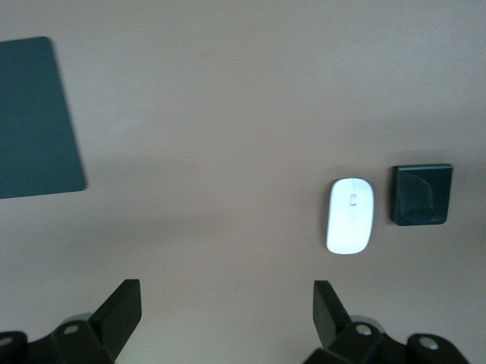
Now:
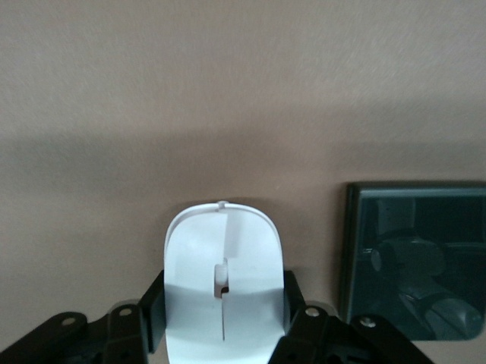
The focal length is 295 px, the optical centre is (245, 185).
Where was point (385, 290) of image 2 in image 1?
[408, 204]
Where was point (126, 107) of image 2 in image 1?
[315, 142]
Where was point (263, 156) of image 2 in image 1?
[362, 158]
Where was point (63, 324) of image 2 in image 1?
on the gripper
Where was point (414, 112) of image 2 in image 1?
[416, 140]
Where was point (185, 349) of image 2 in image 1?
[338, 226]
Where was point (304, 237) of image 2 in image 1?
[376, 187]
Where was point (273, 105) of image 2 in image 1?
[366, 140]
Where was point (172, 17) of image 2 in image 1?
[333, 113]
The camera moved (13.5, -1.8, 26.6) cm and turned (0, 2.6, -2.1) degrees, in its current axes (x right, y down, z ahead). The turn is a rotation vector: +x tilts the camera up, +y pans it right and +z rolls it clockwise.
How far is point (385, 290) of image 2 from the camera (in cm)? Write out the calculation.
Same point in image 1: (408, 204)
Lens distortion: small
With the camera's turn undone = (408, 204) rotated by (0, -2.6, 2.1) degrees = (390, 209)
Parallax in y = 209 − 290 = -81 px
Pixels from centre = 209 − 185 = 24 px
Depth = (focal length × move down − pixels from centre × move ahead) ÷ parallax = (295 × (-1.8) − 24 × 26.6) ÷ (-81) = (-531 − 638.4) ÷ (-81) = -1169.4 ÷ (-81) = 14.4 cm
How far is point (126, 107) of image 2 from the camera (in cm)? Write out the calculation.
Same point in image 1: (315, 142)
Lens distortion: small
With the camera's turn undone = (315, 142) rotated by (0, -2.6, 2.1) degrees = (303, 145)
Parallax in x = 303 − 126 = 177 px
Pixels from centre = 303 − 245 = 58 px
Depth = (focal length × move right − pixels from centre × move ahead) ÷ parallax = (295 × 13.5 − 58 × 26.6) ÷ 177 = (3982.5 − 1542.8) ÷ 177 = 2439.7 ÷ 177 = 13.8 cm
